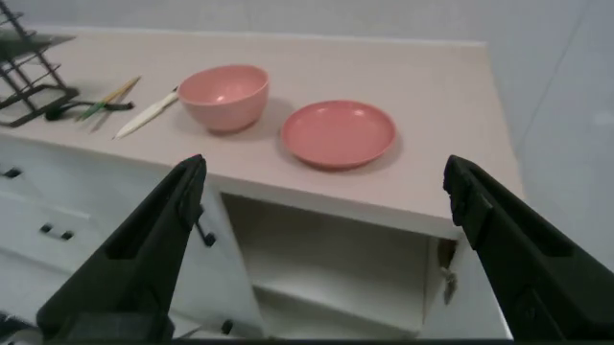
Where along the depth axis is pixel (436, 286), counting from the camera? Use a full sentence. The camera sees pixel (436, 286) at a depth of 59.6 cm.
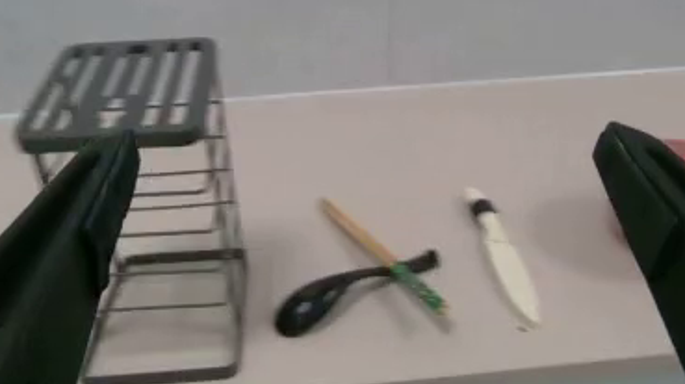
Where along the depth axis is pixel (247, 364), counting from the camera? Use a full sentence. The camera sees pixel (247, 364) at a depth of 45.4 cm.
